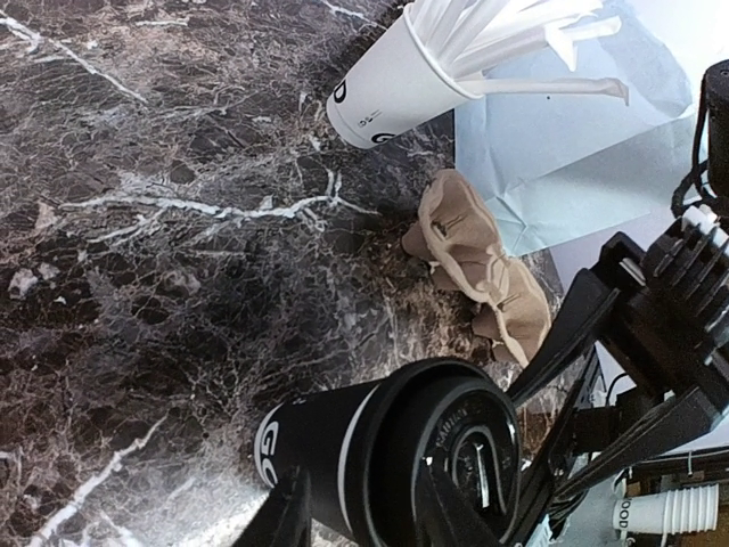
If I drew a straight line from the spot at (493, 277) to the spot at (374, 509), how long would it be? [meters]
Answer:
Roughly 0.254 meters.
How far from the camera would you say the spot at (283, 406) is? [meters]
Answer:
0.197 meters.
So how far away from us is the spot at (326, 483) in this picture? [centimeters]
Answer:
I'd estimate 12.5 centimeters.
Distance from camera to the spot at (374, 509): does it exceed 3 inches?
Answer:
yes
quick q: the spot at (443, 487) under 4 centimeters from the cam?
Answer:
no
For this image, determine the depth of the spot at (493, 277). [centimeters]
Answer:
Maybe 32.4 centimeters.
